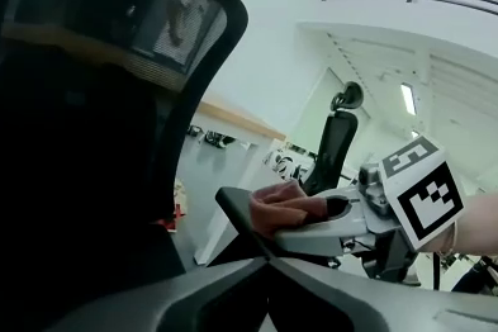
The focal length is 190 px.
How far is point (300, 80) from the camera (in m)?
3.330
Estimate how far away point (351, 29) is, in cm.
220.6
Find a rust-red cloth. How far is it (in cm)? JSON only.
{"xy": [283, 204], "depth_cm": 19.8}
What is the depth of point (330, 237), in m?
0.171
